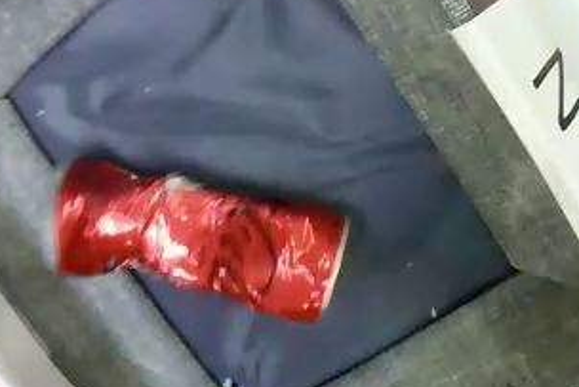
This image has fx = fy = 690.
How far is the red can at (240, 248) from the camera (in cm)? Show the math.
Physical size: about 12.2 cm
Opposite edges: (56, 212), (340, 268)
Size in pixels = sqrt((340 - 56)^2 + (268 - 212)^2) = 289 px
Depth = focal length * physical size / size in pixels = 690 * 12.2 / 289 = 29.1 cm
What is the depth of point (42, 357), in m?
0.279
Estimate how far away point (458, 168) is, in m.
0.309
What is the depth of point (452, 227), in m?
0.323
